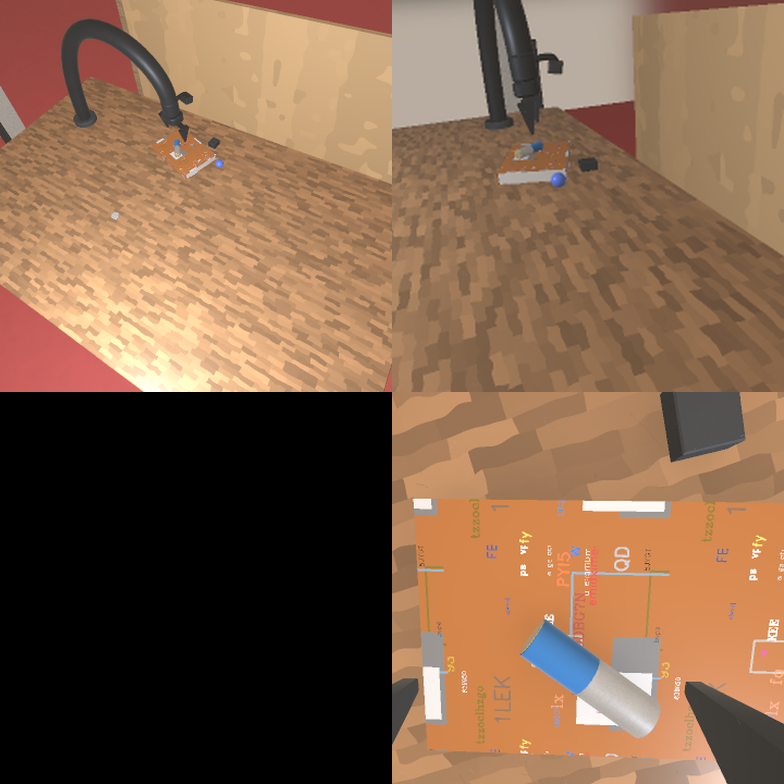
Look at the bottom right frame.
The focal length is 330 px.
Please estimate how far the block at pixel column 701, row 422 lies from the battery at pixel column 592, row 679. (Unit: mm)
about 129 mm

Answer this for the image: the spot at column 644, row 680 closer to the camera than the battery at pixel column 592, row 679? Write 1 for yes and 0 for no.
0

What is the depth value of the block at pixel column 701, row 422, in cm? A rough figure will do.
about 16 cm

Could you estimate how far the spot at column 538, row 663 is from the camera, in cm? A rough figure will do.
about 15 cm

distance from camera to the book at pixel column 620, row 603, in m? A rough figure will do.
about 0.17 m

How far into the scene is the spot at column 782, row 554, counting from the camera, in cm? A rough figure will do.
about 17 cm

